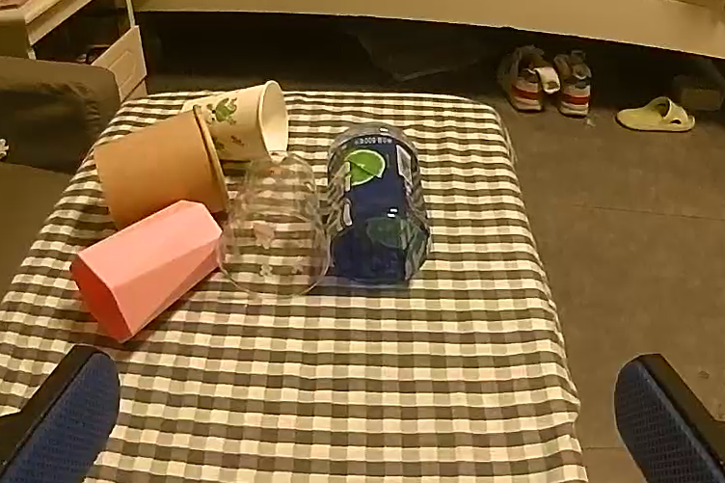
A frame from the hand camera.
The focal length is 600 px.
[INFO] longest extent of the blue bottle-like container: 12.0 cm
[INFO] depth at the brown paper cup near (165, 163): 40.9 cm
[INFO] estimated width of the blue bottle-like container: 6.7 cm
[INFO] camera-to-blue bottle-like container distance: 38.2 cm
